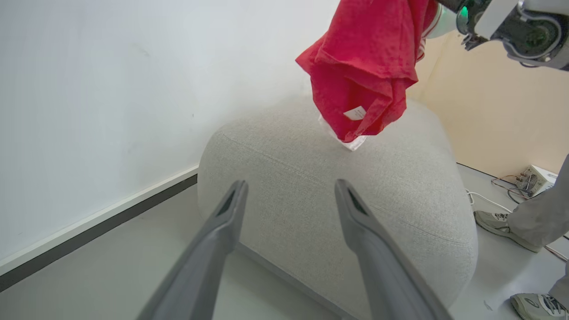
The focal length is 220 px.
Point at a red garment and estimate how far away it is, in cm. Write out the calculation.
Location: (364, 66)
Edge pixels: (329, 27), (409, 87)
Size in the image = √((409 - 329)² + (87 - 27)²) = 100 px
Physical size ≈ 12.6 cm
Distance from the camera = focal length · physical size / size in the image = 220 · 12.6 / 100 = 27.7 cm
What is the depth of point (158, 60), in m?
0.497
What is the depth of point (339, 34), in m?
0.263
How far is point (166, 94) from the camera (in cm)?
55.2
